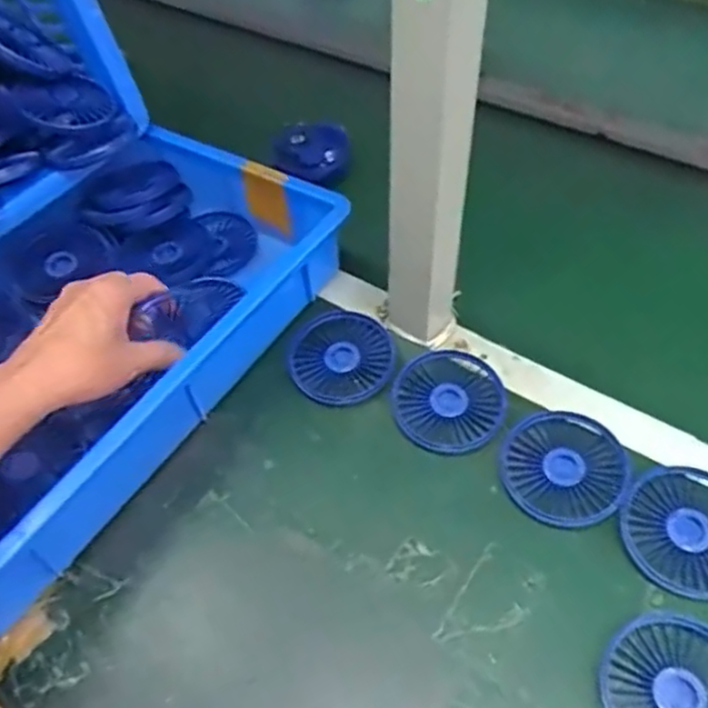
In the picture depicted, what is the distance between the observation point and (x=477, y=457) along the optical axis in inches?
20.21

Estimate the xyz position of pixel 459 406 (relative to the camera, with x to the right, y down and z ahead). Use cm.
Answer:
(8.3, 4.1, 53.5)

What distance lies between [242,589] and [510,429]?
22.8 cm

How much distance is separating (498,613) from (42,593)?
0.31m

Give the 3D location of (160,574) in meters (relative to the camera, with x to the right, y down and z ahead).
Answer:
(-0.137, 0.156, 0.482)

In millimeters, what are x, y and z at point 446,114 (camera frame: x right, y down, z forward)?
(60, -155, 436)

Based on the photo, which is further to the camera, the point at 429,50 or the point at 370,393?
the point at 370,393

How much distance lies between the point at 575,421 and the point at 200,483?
0.947ft

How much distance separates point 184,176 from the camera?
26.24 inches

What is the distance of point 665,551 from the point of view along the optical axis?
45.7 cm

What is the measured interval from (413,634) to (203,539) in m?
0.16

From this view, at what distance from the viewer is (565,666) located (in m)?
0.42

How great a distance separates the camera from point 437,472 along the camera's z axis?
0.51 m

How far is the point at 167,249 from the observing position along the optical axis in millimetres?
649

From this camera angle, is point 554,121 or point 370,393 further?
point 554,121

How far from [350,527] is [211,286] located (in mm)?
265

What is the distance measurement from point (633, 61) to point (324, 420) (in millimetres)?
898

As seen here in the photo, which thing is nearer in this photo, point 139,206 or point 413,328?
point 413,328

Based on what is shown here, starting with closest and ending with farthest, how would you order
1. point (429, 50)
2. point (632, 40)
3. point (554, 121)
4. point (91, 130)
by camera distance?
point (429, 50) < point (91, 130) < point (554, 121) < point (632, 40)

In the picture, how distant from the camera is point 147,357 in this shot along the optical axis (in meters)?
0.49

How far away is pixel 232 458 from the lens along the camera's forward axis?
1.744 feet

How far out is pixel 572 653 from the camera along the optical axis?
1.404 feet

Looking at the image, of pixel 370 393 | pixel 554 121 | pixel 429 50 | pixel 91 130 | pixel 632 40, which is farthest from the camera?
pixel 632 40
